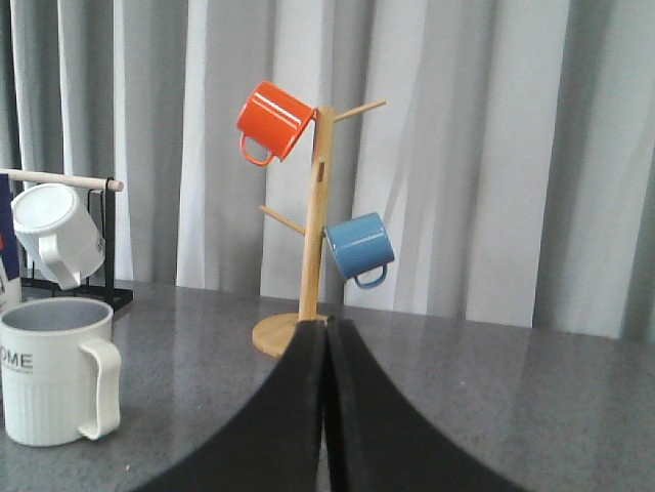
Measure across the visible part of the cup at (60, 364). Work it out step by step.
Physical size ≈ 12.0 cm
Endpoints: (57, 297), (65, 442)
Size in the image = √((65 − 57)² + (442 − 297)²) = 145 px
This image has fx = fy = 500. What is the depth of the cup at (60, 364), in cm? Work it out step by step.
Distance from the camera = focal length × physical size / size in the image = 500 × 12.0 / 145 = 41.4 cm
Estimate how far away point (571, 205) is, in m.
0.713
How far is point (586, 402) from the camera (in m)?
0.541
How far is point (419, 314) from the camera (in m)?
0.762
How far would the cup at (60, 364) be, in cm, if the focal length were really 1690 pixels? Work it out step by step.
Distance from the camera = focal length × physical size / size in the image = 1690 × 12.0 / 145 = 139.9 cm
